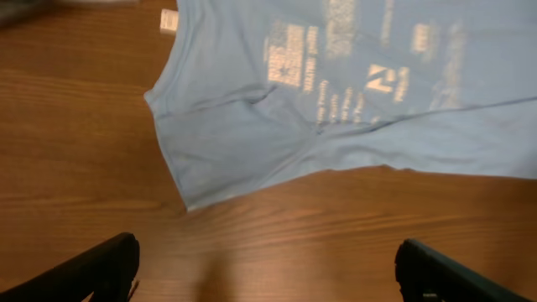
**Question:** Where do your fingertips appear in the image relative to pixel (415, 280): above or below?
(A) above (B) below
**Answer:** A

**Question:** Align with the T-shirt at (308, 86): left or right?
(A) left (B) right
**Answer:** B

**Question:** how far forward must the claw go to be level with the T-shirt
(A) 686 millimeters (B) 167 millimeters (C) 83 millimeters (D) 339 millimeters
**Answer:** D

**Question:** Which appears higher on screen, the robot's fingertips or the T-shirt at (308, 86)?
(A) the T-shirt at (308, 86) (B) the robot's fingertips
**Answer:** A

